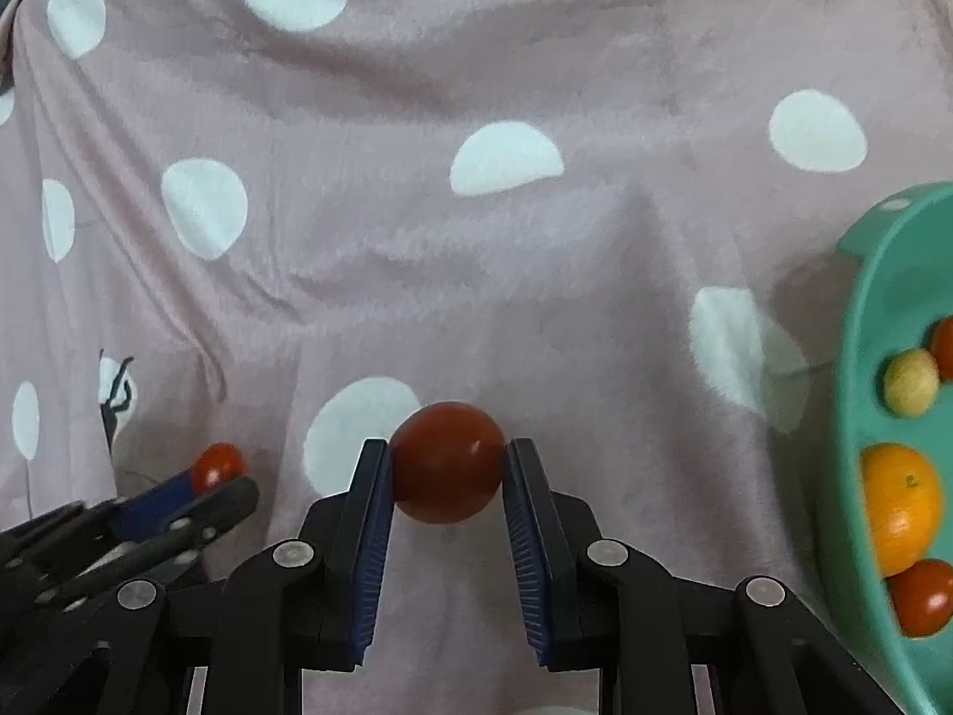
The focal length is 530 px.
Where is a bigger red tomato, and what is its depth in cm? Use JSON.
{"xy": [449, 462], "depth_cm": 11.8}
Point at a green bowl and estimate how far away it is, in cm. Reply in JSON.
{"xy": [874, 280], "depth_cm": 11.9}
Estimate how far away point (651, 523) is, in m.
0.17
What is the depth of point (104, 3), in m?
0.27
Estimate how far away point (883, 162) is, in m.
0.23
